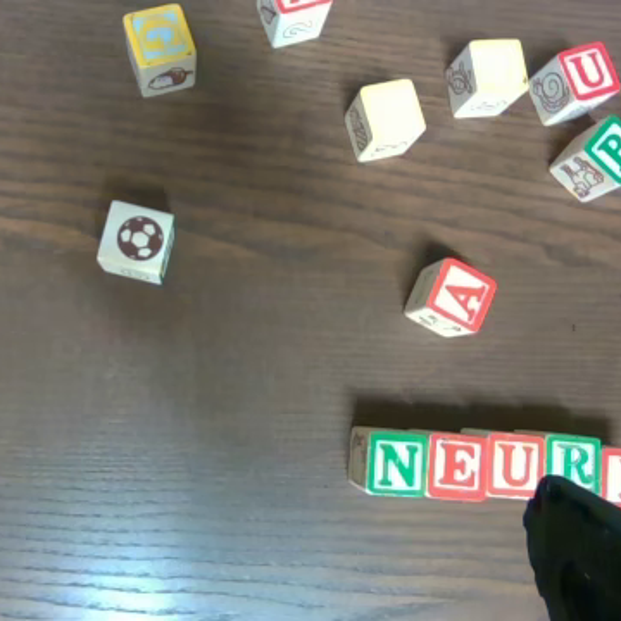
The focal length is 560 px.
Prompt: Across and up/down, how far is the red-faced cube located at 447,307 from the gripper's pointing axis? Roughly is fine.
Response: 10 cm right, 5 cm down

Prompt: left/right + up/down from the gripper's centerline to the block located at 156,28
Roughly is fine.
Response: 5 cm left, 8 cm up

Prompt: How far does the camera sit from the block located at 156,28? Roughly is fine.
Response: 28 cm

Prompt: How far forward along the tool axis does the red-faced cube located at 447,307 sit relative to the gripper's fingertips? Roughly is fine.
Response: 18 cm

